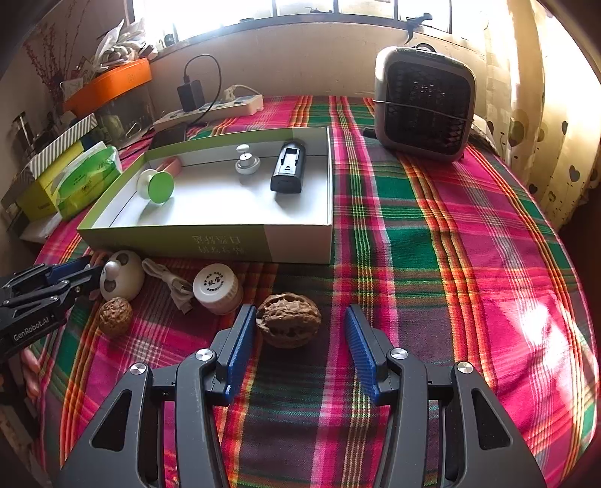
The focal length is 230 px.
Could you work out how the white round cap @ (216, 287) must move to reach the walnut @ (289, 319), in terms of the camera's left/right, up/down and forward/back?
(a) right 4.2 centimeters, down 1.1 centimeters, back 2.0 centimeters (b) left 4.2 centimeters, down 1.1 centimeters, back 2.0 centimeters

a

If the gripper picked up the box @ (218, 214), would it bring it closer to the camera or farther from the camera to place it at the walnut?
(a) closer (b) farther

a

is the walnut narrow enough for a gripper opening of 7 centimeters?
(a) Yes (b) No

a

For moving the box @ (218, 214) to the walnut, state the direction in the image: up or down.
(a) up (b) down

b

